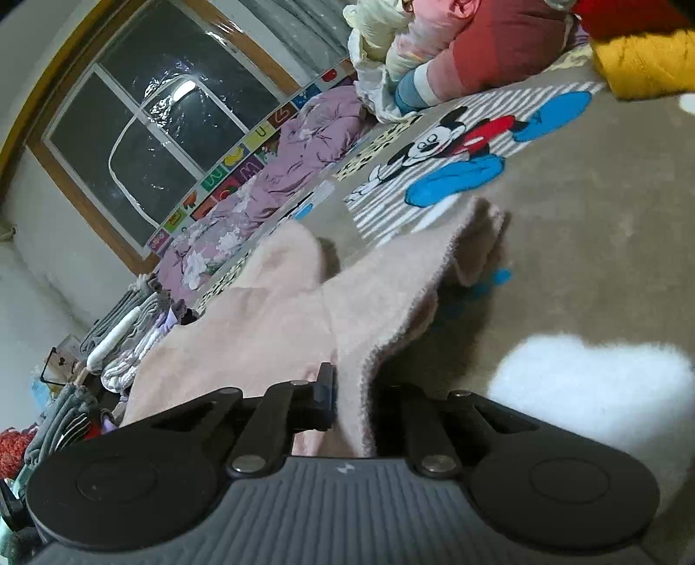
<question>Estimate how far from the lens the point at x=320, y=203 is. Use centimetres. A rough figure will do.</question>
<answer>66 centimetres</answer>
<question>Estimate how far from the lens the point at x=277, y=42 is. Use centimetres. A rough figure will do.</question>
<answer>137 centimetres</answer>
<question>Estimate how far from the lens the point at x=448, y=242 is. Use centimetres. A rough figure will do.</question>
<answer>14 centimetres</answer>
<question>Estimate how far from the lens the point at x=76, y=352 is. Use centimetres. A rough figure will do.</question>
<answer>165 centimetres</answer>
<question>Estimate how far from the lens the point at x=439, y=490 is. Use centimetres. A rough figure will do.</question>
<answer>5 centimetres</answer>
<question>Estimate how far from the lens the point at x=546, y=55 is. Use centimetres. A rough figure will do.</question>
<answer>32 centimetres</answer>
